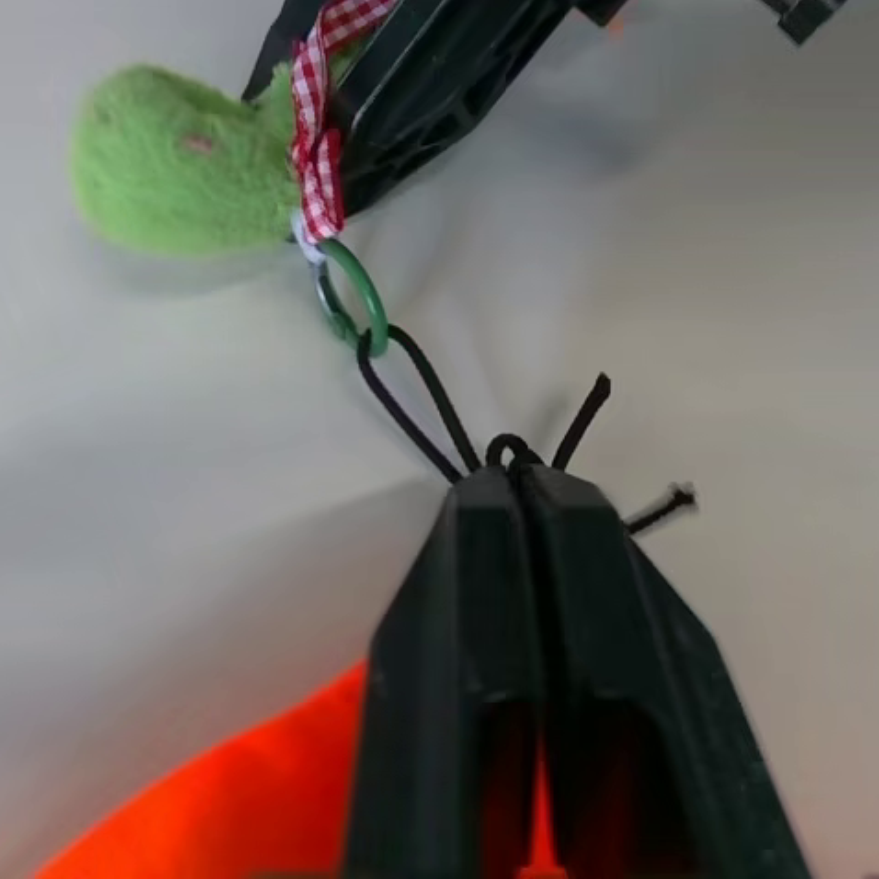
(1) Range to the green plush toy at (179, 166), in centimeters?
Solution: About 11.2 cm from the camera.
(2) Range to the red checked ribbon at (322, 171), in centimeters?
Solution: About 11.7 cm from the camera.
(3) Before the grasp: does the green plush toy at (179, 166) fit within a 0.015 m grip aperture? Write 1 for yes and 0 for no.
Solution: 0
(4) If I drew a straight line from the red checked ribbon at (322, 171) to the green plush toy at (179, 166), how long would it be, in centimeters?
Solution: Straight line: 2.2 cm.
